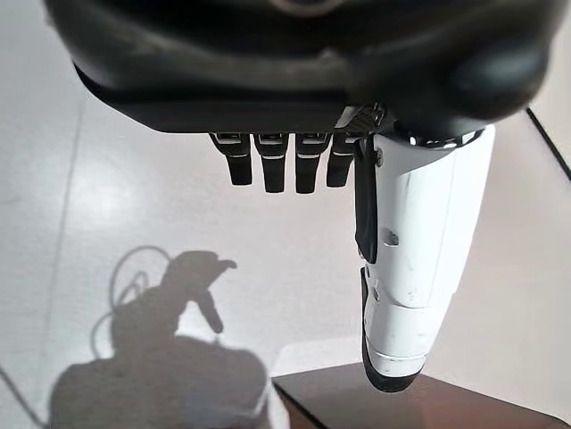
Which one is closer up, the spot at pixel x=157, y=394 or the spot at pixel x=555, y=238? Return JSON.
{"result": "spot at pixel x=157, y=394"}
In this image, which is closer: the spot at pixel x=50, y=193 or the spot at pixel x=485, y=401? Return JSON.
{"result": "spot at pixel x=485, y=401"}
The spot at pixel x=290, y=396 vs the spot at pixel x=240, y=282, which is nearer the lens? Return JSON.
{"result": "spot at pixel x=290, y=396"}
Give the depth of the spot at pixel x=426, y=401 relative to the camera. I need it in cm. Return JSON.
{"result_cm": 41.7}
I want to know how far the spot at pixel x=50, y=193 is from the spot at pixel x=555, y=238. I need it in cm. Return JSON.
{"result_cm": 153.5}
